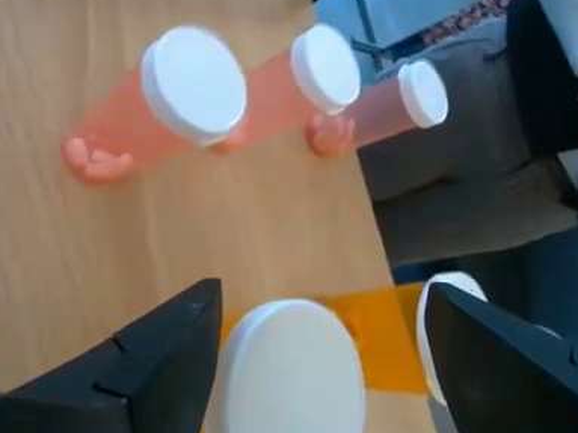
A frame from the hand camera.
Forward gap along the gripper's axis between gripper tips and the white cap near column 192, row 76?
40 mm.
Side offset from my fingertips to the orange bottle near column 175, row 106?
38 mm to the left.
Sideways, where's the white cap near column 192, row 76 compared to the fingertips?
34 mm to the left.
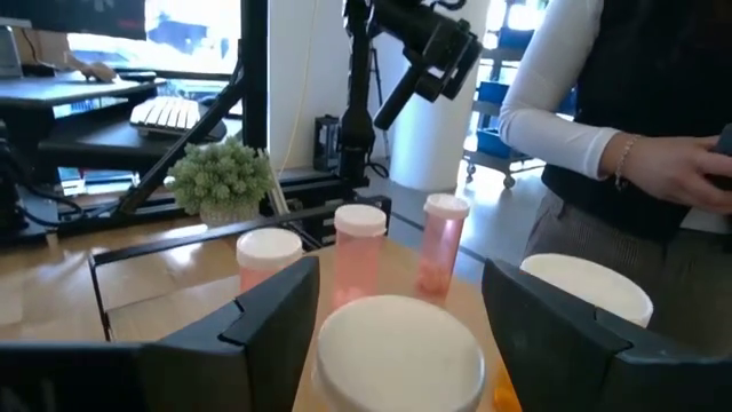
Forward gap along the gripper's axis between gripper tips and the big white cap near column 268, row 246?
51 mm.
Side offset from my fingertips to the big white cap near column 268, row 246?
55 mm to the left.
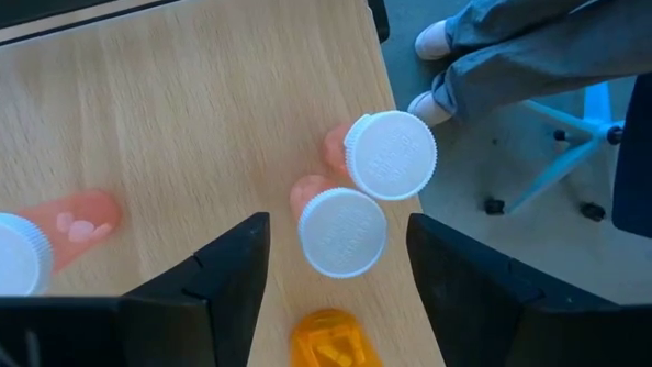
Forward gap along the gripper's axis between gripper tips and the orange bottle near column 330, row 344?
28 mm.
Side offset from my fingertips to the pink medicine bottle near column 15, row 246?
87 mm to the left.
